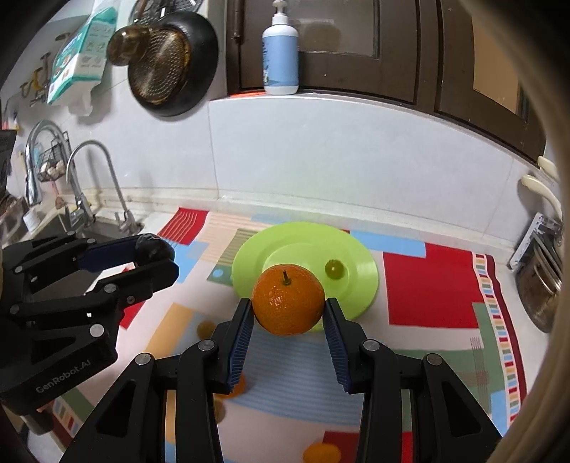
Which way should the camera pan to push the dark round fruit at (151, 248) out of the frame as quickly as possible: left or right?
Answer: Right.
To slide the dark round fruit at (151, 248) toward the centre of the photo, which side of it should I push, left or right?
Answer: Left.
